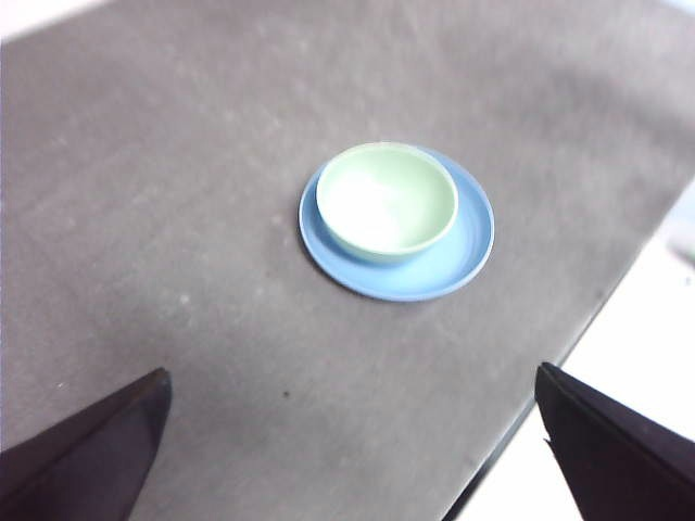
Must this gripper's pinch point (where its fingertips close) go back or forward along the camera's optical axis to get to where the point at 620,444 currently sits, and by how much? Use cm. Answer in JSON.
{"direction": "back", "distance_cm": 3.6}

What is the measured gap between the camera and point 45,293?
460mm

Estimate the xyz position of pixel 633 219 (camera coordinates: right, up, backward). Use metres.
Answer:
(0.310, 0.046, -0.553)

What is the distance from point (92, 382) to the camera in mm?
416

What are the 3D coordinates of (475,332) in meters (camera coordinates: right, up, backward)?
(0.112, -0.067, -0.463)

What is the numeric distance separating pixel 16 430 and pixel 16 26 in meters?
0.573

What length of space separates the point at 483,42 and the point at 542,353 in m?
0.492

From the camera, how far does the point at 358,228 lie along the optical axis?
51.3 centimetres

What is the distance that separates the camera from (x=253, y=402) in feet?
1.358

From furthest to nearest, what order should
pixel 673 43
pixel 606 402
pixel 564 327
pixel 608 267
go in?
pixel 673 43 > pixel 608 267 > pixel 564 327 > pixel 606 402

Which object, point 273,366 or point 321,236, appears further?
point 321,236

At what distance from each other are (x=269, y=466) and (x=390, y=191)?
29.5 centimetres

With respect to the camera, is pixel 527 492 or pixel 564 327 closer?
pixel 527 492

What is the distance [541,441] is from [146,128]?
539mm

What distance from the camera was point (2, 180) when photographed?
21.02 inches

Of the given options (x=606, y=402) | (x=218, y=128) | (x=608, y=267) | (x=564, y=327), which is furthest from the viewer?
(x=218, y=128)

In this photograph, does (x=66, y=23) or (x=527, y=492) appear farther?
(x=66, y=23)

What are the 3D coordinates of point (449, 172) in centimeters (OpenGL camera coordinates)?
(10.6, 10.2, -56.4)

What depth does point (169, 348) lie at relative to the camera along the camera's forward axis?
1.430 feet

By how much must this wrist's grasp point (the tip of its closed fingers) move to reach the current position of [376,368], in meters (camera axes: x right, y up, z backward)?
(0.017, -0.066, -0.314)

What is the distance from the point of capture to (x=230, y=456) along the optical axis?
389 millimetres

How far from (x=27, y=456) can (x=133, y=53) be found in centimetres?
71.0

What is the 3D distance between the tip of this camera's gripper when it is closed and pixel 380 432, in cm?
30.5

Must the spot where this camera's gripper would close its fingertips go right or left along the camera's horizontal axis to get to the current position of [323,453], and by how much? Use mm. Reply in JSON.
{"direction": "left", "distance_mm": 27}

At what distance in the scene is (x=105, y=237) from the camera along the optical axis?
499 millimetres

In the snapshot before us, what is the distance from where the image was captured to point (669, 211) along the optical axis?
22.19 inches

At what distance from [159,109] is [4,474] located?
60.7 cm
